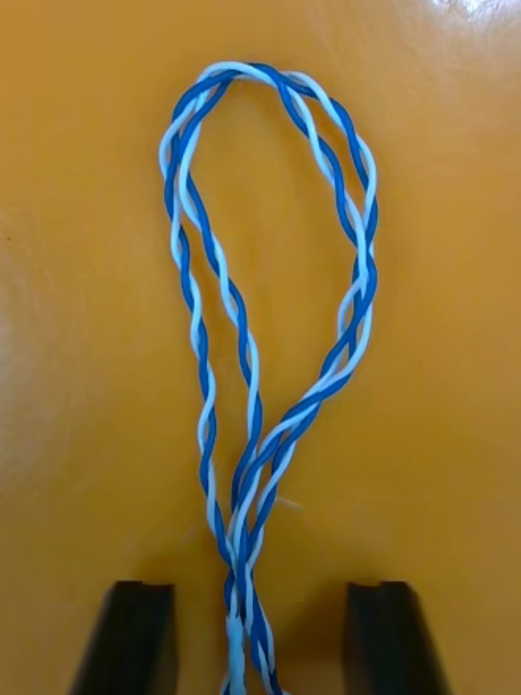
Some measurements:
[request] Depth to the spot at pixel [57, 432], please.
[reply] 0.101m.
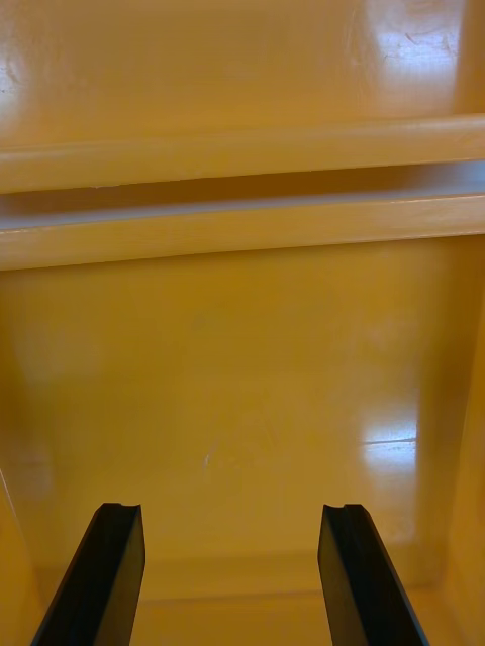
[request] Depth to the spot at pixel [449, 556], please.
[reply] 0.289m.
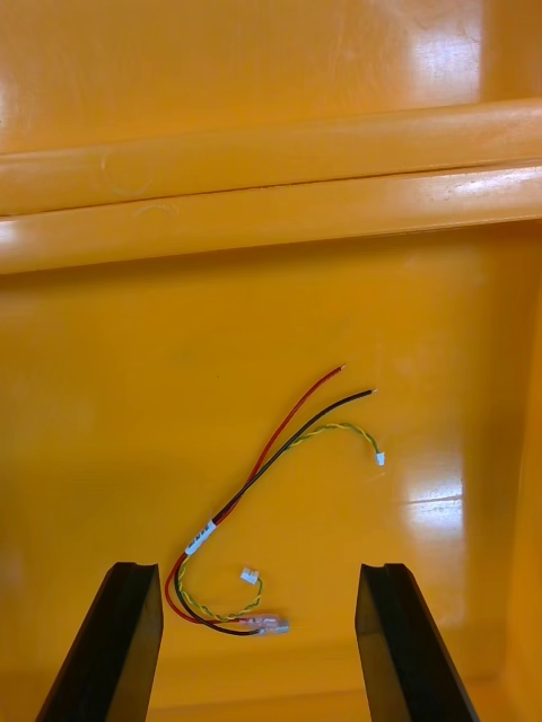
[request] Depth to the spot at pixel [171, 458], please.
[reply] 0.217m.
